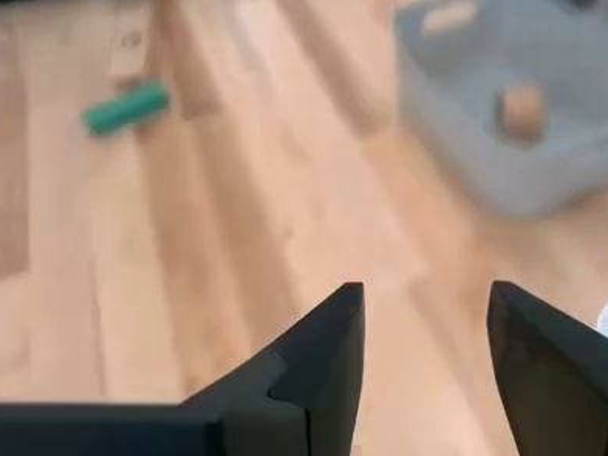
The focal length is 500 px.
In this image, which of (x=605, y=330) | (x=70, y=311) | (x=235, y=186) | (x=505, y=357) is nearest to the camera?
(x=505, y=357)

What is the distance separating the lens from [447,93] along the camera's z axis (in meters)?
0.446

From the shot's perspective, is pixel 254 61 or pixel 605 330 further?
pixel 254 61

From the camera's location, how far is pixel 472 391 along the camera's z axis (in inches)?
11.33

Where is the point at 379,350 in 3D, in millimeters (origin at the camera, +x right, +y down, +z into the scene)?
(48, 76, 312)

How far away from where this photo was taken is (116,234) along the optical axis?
1.303 ft

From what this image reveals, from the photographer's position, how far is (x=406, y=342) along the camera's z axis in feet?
1.026

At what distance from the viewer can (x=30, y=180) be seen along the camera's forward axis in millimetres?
445

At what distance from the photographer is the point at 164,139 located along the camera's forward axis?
45.4 cm

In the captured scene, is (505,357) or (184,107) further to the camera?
(184,107)

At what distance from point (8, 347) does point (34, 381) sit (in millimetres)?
34

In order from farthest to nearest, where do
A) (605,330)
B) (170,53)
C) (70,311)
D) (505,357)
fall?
(170,53) → (70,311) → (605,330) → (505,357)

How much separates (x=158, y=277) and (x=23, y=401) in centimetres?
10.4

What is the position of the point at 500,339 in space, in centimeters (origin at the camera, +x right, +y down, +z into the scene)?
(3.8, 2.2, 9.2)

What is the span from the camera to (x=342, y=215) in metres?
0.380

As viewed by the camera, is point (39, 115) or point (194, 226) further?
point (39, 115)

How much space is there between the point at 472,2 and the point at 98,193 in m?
0.363

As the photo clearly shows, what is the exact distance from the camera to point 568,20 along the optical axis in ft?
1.234

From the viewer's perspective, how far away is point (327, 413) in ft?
0.221

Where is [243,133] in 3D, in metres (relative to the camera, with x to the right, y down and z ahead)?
(-0.051, -0.082, 0.447)

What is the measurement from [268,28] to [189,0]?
0.116m

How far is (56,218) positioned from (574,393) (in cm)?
41.7

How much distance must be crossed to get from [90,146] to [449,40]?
32.8cm
